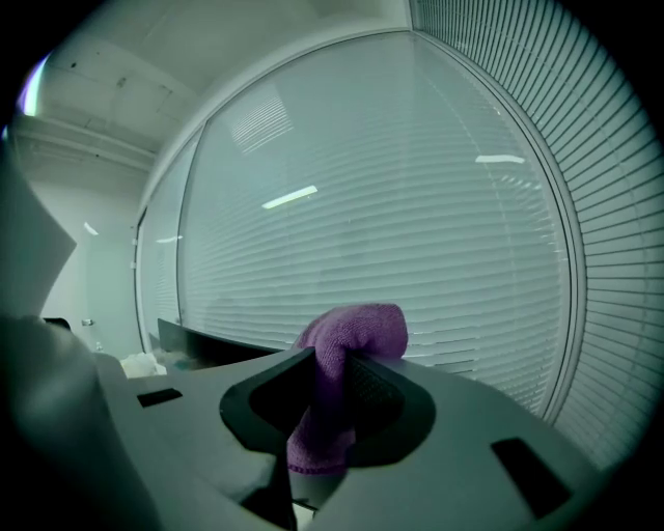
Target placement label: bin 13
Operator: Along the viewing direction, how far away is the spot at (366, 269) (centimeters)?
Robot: 27.4 cm
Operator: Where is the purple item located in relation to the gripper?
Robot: The purple item is held between the two black jaws of the gripper.
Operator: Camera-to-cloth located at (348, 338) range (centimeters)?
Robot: 9.6 cm
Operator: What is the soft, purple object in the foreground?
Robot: A cloth
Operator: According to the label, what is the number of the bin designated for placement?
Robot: The designated bin is number 13.
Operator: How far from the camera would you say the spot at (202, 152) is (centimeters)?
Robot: 55.6 cm
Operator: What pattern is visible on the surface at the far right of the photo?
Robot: Repeated parallel slats
